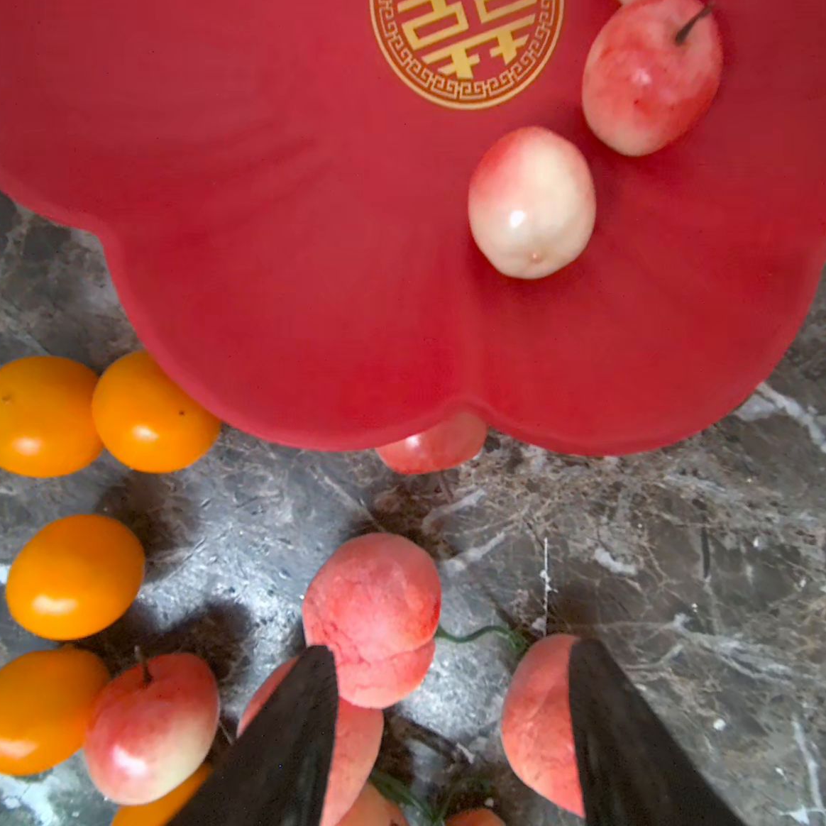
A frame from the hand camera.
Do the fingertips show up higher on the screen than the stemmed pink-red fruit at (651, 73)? No.
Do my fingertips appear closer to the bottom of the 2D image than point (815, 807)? No.
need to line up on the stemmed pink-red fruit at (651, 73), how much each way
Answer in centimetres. 5.0 cm to the right and 10.3 cm up.
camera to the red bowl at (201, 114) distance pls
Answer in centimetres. 13.1 cm.
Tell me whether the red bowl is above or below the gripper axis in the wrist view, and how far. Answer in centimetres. 9.4 cm up.
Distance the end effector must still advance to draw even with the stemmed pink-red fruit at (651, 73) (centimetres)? 8.2 cm.
